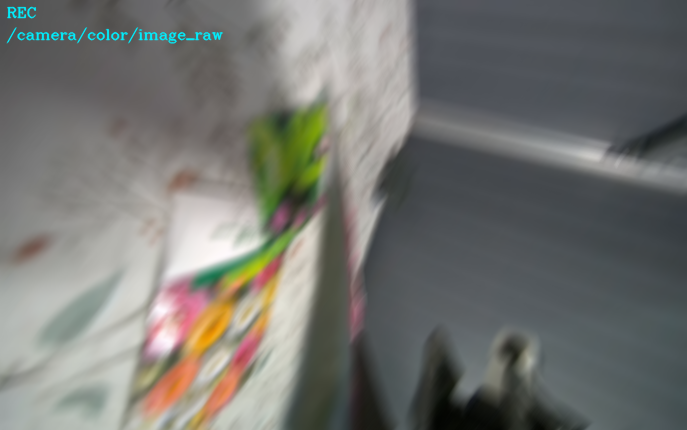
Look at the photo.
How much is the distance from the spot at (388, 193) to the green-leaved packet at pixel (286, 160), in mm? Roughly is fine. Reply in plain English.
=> Looks like 300 mm.
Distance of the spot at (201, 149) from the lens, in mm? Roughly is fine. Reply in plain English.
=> Its depth is about 119 mm.
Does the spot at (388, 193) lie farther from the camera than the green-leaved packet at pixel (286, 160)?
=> yep
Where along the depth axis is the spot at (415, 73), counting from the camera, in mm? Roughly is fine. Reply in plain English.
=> 510 mm, roughly.
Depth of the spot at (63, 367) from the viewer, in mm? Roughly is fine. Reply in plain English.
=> 95 mm from the camera.
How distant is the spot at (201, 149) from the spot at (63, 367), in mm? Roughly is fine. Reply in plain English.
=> It comes to 98 mm.
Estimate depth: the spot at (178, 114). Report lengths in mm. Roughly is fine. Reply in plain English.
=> 105 mm.
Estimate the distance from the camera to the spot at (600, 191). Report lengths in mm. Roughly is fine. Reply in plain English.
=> Its depth is about 504 mm.
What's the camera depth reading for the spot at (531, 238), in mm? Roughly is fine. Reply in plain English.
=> I'd say 526 mm.
